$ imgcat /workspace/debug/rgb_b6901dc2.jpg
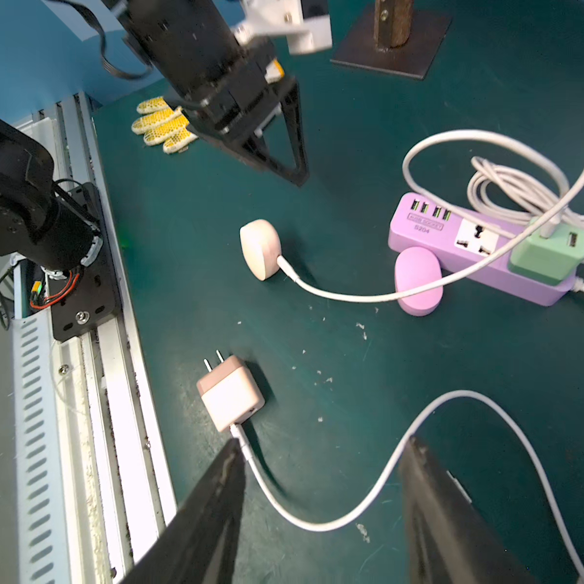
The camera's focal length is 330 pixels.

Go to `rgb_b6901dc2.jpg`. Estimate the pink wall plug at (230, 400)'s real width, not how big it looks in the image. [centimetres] 5 cm
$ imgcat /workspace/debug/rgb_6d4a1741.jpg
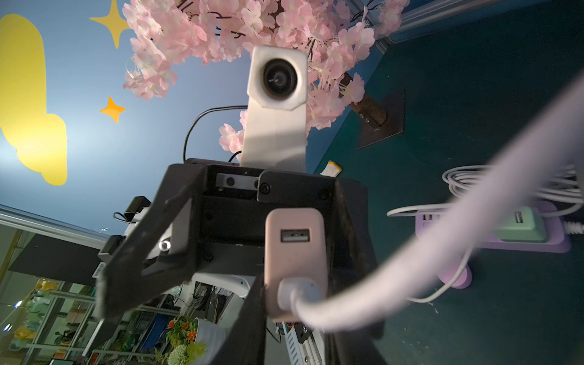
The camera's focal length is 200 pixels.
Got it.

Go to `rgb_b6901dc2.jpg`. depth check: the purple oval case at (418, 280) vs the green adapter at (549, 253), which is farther the purple oval case
